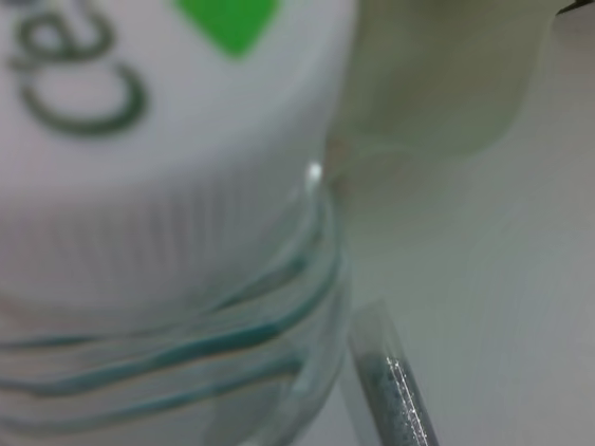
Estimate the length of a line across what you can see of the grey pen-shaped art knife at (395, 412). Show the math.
True size: about 1.6 cm
Opposite edges: (376, 420), (423, 403)
Size in pixels = sqrt((423 - 376)^2 + (420 - 403)^2) = 50 px
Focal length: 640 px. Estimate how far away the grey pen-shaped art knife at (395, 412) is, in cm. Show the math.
Depth = focal length * true size / size in pixels = 640 * 1.6 / 50 = 20.5 cm
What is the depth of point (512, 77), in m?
0.197
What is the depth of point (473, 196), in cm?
24.1
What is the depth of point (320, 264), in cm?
22.0
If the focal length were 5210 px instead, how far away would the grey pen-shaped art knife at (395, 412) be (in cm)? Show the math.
Depth = focal length * true size / size in pixels = 5210 * 1.6 / 50 = 166.7 cm
